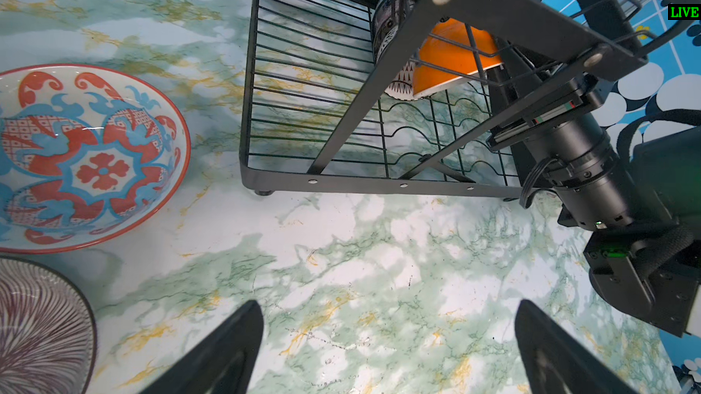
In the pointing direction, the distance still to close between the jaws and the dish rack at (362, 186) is 6.4 inches.
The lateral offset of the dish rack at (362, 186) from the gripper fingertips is 0.8 inches left.
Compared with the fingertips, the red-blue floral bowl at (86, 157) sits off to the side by 9.5 inches left.
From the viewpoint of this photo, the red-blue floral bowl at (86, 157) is 8.2 inches away.
